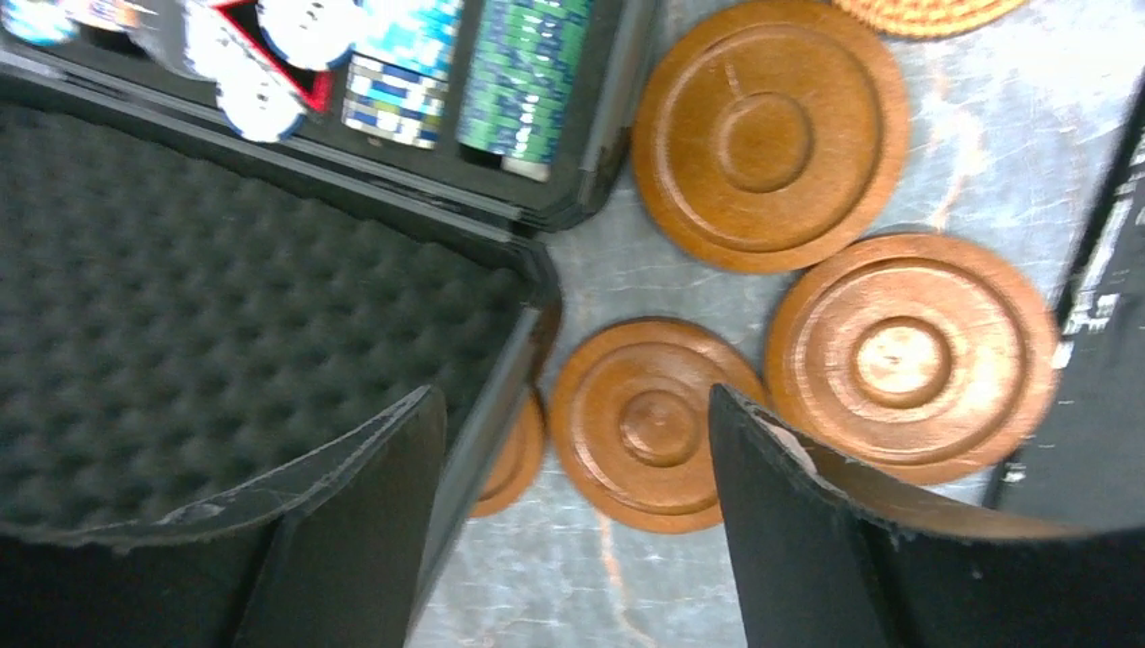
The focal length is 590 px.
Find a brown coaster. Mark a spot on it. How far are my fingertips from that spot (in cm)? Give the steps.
Where the fingertips would meet: pixel (573, 399), depth ≈ 14.9 cm
Brown coaster: pixel (773, 131), depth ≈ 24.3 cm
Forward = object depth - fingertip depth = 24.3 - 14.9 = 9.4 cm
Right of the fingertips ≈ 8.2 cm
Down from the fingertips ≈ -10.0 cm
Straight-line distance = sqrt(forward^2 + right^2 + down^2) = sqrt(9.4^2 + 8.2^2 + (-10.0)^2) = 16.0 cm
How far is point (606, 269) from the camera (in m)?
0.282
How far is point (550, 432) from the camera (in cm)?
30.9
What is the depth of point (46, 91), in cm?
28.9
